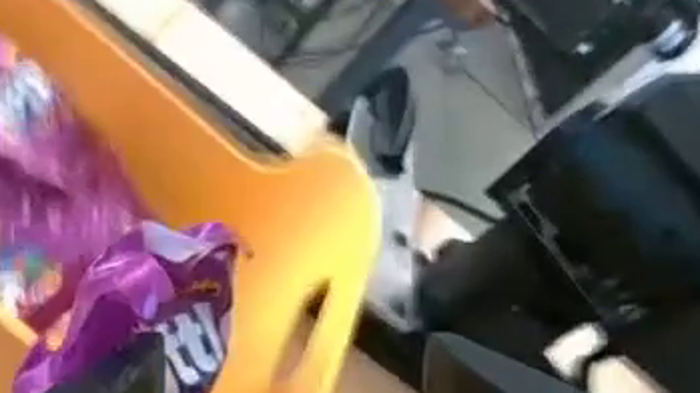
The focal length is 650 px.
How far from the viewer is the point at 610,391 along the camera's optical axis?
1.483 feet

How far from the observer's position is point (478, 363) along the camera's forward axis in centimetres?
9.4

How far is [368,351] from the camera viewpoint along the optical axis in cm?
29.8

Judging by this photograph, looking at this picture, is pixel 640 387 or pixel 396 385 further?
pixel 640 387

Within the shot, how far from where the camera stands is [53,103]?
22.7 cm

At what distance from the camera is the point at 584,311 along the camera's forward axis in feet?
0.969

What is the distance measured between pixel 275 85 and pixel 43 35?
0.174m

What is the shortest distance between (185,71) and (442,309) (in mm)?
176

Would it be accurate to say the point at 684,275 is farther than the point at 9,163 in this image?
Yes

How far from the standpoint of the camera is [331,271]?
20.6cm

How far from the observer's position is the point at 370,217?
211 millimetres

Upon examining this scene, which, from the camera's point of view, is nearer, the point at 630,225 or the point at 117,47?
the point at 117,47

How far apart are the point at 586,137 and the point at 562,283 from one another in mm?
64

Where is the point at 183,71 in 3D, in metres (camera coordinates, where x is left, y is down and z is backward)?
(0.086, -0.065, -0.333)

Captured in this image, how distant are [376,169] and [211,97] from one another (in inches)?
3.99

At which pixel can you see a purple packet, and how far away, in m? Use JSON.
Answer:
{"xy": [139, 319], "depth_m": 0.093}

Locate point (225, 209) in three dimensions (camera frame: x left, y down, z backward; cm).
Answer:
(4.9, 0.5, -25.3)

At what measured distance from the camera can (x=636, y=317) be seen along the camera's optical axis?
0.285 meters
